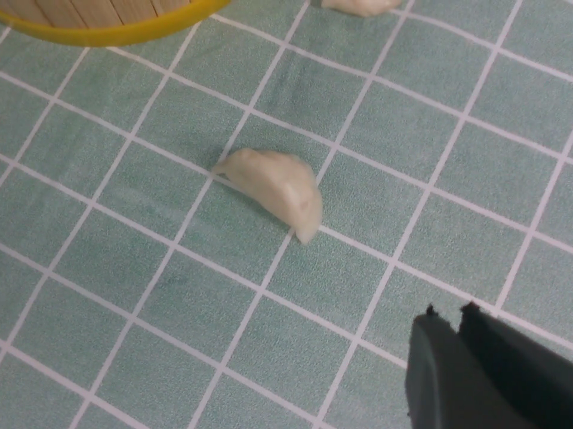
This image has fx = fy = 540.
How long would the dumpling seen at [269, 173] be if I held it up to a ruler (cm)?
5.0 cm
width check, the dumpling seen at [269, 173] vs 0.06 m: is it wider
No
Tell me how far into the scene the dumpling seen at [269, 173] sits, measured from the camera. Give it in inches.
9.4 in
